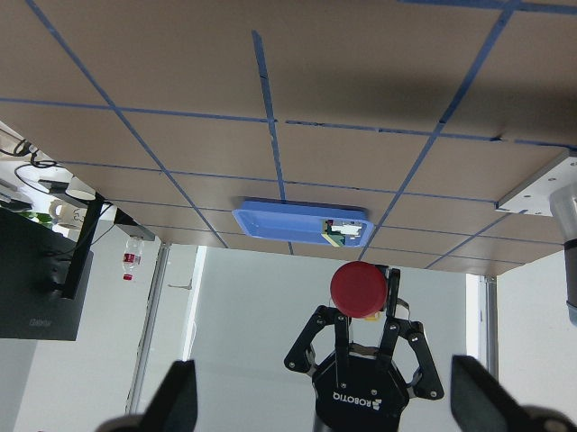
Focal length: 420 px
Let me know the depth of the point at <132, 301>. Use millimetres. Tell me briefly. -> From the viewpoint of this photo, the point at <132, 301> is 2595 mm away.
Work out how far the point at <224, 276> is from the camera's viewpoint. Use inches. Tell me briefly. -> Along the camera's viewing axis, the point at <224, 276> is 103.2 in out.
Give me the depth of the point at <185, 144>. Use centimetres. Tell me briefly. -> The point at <185, 144> appears at a camera distance of 73.2 cm.
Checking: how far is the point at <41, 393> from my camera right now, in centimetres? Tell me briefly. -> Seen from the camera, the point at <41, 393> lies at a depth of 249.3 cm.
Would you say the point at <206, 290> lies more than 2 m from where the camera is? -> yep
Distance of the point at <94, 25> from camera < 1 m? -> yep
